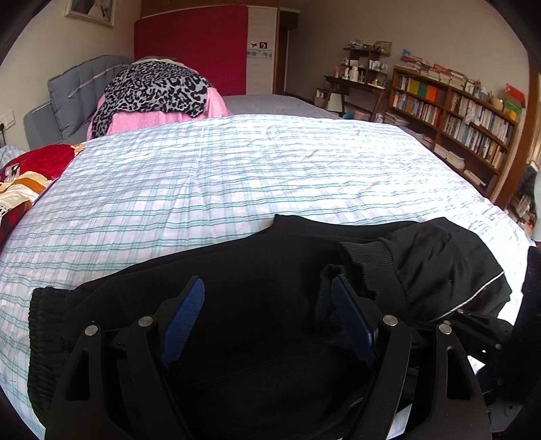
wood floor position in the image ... no wood floor in this image
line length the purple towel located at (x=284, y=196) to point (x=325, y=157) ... no purple towel in this image
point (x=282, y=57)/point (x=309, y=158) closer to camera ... point (x=309, y=158)
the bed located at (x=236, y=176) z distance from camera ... 377 mm
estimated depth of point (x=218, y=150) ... 473 mm
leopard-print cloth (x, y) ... (x=155, y=90)
